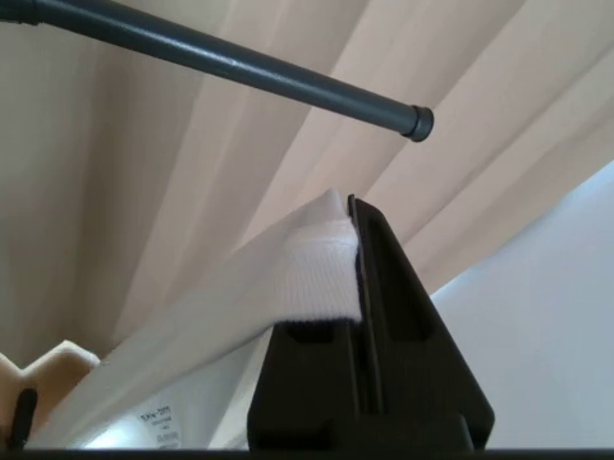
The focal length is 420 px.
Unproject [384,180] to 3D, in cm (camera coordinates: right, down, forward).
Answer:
(14.1, -8.9, 74.5)

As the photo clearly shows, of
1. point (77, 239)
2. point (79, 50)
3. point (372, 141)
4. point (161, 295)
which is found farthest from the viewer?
point (161, 295)

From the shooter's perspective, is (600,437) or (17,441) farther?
(17,441)

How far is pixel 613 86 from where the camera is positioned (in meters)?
0.65

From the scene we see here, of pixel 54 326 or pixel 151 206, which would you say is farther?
pixel 54 326

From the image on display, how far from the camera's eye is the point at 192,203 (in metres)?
0.72

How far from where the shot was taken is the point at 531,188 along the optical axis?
840 millimetres

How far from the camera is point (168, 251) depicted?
2.706 feet

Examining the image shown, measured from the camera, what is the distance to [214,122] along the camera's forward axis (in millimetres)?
586

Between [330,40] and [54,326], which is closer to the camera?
[330,40]

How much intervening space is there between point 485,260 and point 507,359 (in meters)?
0.24

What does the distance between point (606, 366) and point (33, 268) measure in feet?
3.62

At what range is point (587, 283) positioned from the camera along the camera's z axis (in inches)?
31.64

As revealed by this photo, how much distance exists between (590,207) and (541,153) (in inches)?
6.95

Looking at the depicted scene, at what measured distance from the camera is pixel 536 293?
0.89m

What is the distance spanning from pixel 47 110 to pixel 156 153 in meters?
0.14

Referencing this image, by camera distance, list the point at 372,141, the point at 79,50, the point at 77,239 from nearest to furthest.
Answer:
the point at 79,50 < the point at 372,141 < the point at 77,239

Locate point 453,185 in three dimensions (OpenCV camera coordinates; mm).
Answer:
(283, -85, 791)

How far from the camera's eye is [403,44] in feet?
1.73

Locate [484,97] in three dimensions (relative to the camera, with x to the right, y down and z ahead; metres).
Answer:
(0.271, -0.202, 0.623)

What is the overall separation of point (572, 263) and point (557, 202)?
0.13m

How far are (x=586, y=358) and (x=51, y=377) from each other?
129.8 cm

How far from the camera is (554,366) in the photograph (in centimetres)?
83.9
